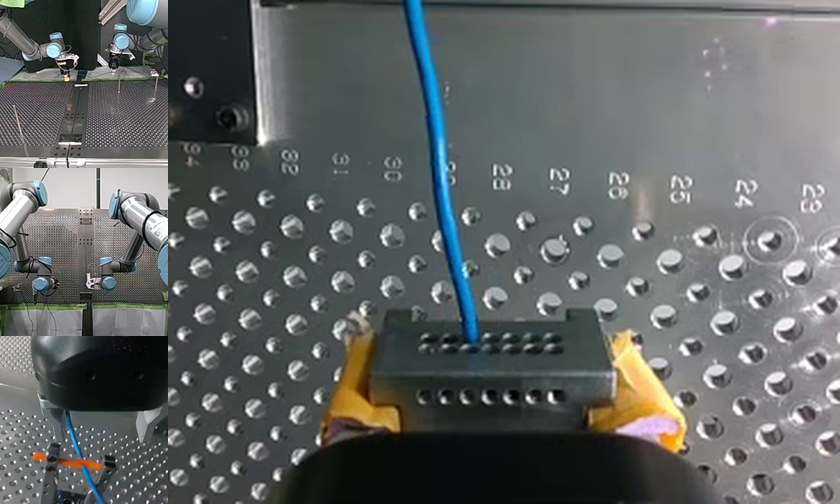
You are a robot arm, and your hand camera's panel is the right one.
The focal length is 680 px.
<question>If I'm looking through this camera, how far away is the desk at pixel (x=788, y=97)? Round it.</question>
<answer>22 centimeters</answer>
<question>Find the distance between the desk at pixel (x=788, y=97) and pixel (x=713, y=402). Round it.</question>
<answer>11 centimeters</answer>
<question>Compute the depth of pixel (x=825, y=345) in camera coordinates. Round it.</question>
<answer>23 centimeters</answer>
